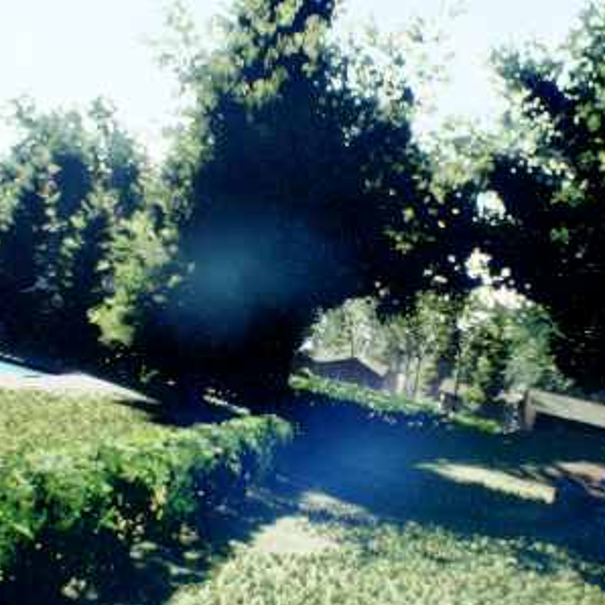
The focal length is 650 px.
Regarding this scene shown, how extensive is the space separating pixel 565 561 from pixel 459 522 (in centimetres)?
396

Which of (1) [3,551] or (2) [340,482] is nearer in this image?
(1) [3,551]

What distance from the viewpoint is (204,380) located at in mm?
33509

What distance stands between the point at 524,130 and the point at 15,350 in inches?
1514

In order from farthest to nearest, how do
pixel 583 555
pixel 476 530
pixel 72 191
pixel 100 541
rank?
pixel 72 191 → pixel 476 530 → pixel 583 555 → pixel 100 541

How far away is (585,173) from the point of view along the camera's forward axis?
45.4m

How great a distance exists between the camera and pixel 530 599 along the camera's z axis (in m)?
9.78

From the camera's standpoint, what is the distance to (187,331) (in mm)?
31385

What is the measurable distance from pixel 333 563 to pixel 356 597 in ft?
5.55

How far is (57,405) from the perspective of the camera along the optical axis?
23724mm

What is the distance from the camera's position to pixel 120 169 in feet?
219

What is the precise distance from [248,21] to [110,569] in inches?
1191

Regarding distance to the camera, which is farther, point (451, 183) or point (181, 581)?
point (451, 183)

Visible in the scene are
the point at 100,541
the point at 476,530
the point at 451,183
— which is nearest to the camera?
the point at 100,541

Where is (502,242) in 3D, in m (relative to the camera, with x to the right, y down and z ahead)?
(14.39, -4.11, 48.33)

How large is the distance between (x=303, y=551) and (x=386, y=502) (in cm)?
798

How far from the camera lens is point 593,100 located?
150 ft

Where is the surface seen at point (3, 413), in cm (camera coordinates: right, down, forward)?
(-930, 348, 1952)

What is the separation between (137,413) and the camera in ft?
87.4

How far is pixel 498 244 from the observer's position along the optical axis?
5000 centimetres

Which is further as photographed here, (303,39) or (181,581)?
(303,39)

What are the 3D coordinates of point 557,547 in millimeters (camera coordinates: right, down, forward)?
(5987, 5821, 15142)

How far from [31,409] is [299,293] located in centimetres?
1567
